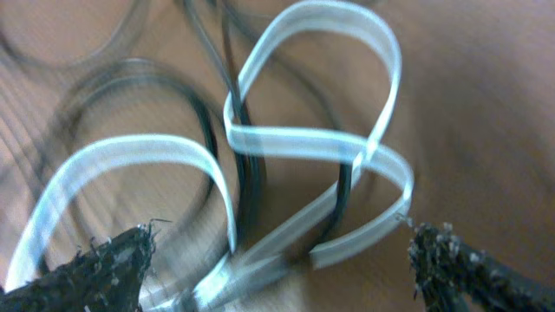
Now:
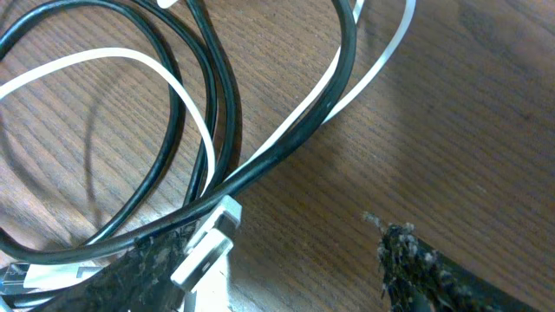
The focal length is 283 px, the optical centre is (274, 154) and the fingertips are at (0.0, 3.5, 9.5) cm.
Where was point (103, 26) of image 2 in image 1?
[156, 113]
